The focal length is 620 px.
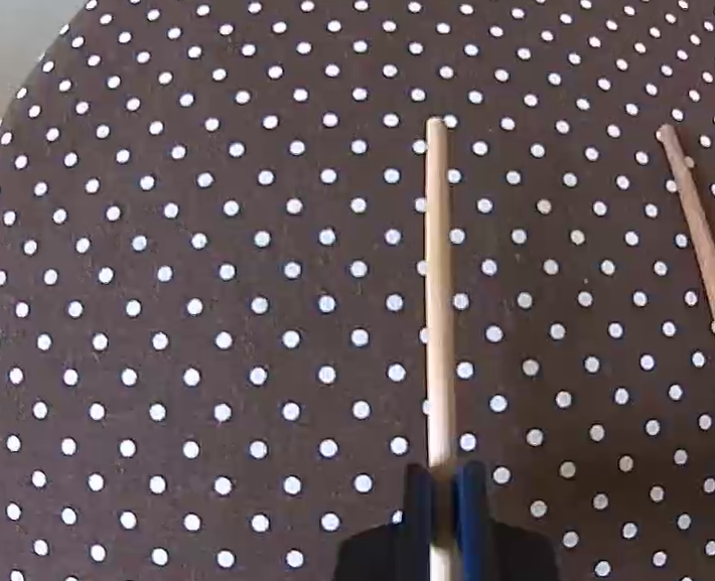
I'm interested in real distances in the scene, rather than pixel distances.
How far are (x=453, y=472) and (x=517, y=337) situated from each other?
0.04 metres

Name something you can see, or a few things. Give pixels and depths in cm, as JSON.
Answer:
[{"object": "brown polka-dot cloth", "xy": [231, 177], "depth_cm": 15.4}]

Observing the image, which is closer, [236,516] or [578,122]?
[236,516]

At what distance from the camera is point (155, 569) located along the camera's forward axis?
0.13 meters

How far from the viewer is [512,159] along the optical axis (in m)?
0.16

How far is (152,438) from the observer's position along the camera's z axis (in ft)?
0.45

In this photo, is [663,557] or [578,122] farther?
[578,122]

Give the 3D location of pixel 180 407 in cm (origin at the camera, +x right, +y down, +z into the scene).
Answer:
(-4.2, 2.6, 13.8)

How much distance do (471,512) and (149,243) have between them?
0.10m

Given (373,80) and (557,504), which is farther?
(373,80)

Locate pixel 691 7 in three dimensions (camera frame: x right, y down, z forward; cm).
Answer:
(11.4, -10.3, 17.9)

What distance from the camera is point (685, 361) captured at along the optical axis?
14.3 centimetres

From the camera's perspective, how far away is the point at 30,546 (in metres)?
0.13

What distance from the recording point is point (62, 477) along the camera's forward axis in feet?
0.44

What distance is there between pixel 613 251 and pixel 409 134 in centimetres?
6.2

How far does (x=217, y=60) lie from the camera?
16.5cm

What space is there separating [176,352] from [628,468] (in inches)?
4.43

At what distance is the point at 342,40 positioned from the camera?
167mm
